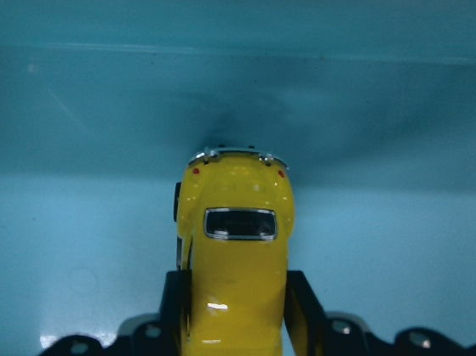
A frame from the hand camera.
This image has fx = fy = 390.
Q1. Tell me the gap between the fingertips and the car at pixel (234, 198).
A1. Measured at the fingertips, my distance to the car at pixel (234, 198) is 4.4 centimeters.

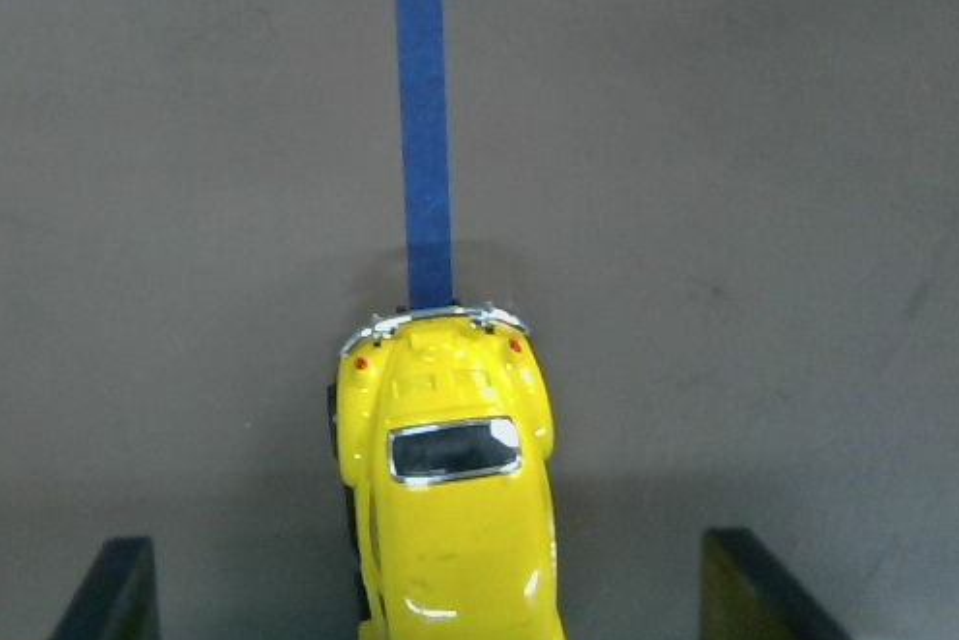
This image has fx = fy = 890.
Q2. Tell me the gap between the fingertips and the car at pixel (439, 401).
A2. Measured at the fingertips, my distance to the car at pixel (439, 401) is 3.3 centimeters.

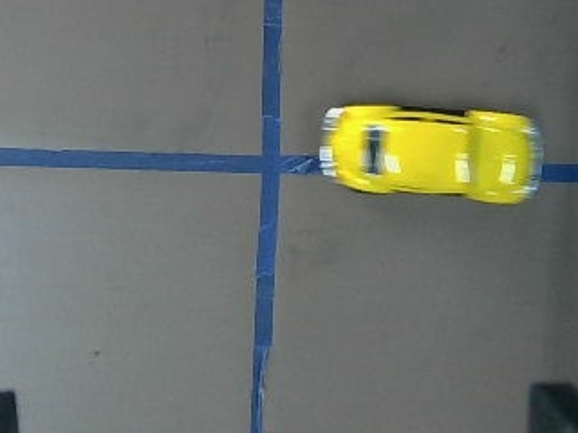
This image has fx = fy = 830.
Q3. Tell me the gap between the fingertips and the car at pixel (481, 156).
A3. Measured at the fingertips, my distance to the car at pixel (481, 156) is 29.9 centimeters.

